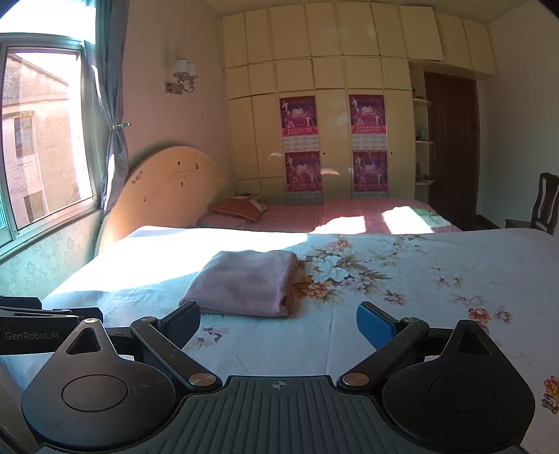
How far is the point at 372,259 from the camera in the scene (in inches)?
27.98

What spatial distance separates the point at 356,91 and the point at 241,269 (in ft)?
8.693

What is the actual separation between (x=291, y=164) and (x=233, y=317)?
102.54 inches

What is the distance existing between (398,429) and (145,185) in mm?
1658

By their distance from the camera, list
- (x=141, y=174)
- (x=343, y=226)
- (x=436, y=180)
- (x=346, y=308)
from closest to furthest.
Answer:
(x=346, y=308) < (x=141, y=174) < (x=343, y=226) < (x=436, y=180)

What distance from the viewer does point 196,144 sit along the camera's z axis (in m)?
2.123

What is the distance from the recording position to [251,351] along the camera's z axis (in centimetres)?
39.7

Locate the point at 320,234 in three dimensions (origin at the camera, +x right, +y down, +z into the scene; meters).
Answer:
(0.142, -0.026, 0.908)

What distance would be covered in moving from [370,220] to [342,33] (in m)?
2.179

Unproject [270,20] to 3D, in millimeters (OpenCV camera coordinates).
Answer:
(-108, -2546, 2181)

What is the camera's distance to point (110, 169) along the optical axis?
111.7 centimetres

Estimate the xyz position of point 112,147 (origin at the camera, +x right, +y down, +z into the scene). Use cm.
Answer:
(-87.8, -50.0, 109.8)

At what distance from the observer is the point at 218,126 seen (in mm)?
2497

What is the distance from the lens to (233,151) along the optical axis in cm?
289.5

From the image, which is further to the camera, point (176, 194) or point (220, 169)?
point (220, 169)

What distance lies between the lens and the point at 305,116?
2.627 m

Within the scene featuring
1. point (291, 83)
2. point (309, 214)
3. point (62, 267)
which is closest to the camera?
point (62, 267)

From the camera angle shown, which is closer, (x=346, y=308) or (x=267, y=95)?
(x=346, y=308)

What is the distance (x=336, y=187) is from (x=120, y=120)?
232.7 cm

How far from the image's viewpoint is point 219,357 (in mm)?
383

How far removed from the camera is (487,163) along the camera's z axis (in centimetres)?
266.9

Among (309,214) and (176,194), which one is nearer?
(176,194)

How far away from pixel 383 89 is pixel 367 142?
0.655 metres
